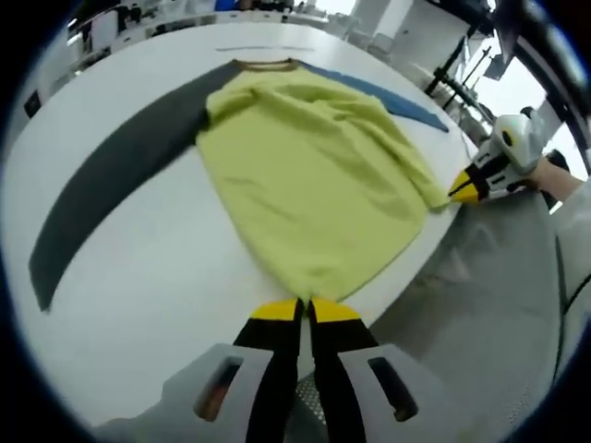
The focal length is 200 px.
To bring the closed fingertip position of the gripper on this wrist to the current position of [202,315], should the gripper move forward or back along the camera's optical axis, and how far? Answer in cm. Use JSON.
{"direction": "back", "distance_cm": 2.0}

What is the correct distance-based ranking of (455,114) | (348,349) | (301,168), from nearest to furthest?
(348,349)
(301,168)
(455,114)

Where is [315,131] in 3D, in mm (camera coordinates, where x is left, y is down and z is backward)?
(-13, -94, -203)

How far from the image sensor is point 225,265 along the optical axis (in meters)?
0.124

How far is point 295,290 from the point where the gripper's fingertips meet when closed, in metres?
0.004

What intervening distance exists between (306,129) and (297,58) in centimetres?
31.3

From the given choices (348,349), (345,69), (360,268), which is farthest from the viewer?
(345,69)

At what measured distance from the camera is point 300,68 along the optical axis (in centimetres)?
30.3

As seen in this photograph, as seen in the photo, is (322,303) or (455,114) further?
(455,114)

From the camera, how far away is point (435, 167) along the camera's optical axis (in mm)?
271

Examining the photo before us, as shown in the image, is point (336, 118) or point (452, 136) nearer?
point (336, 118)

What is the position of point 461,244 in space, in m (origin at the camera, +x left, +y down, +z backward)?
(-0.246, 0.043, -0.231)

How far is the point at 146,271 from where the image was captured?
10.3 cm

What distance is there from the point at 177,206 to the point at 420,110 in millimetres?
568

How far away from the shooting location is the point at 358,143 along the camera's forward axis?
21.9 centimetres

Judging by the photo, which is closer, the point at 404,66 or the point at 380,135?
the point at 380,135

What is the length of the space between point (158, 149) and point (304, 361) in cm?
22.3

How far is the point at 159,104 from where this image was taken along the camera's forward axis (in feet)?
0.578

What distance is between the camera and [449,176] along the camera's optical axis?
0.910ft

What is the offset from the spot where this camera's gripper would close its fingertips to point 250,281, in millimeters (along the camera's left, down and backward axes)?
(33, -6, 0)

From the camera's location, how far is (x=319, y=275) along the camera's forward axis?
0.135 m

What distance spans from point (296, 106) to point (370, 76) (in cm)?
40.4

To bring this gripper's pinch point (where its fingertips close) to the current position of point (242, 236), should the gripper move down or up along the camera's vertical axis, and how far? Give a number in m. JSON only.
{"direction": "up", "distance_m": 0.036}

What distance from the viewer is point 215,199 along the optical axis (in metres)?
0.144

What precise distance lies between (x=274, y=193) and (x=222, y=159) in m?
0.060

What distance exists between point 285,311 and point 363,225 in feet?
0.348

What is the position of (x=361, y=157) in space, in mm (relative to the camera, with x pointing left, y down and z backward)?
(-62, -64, -199)
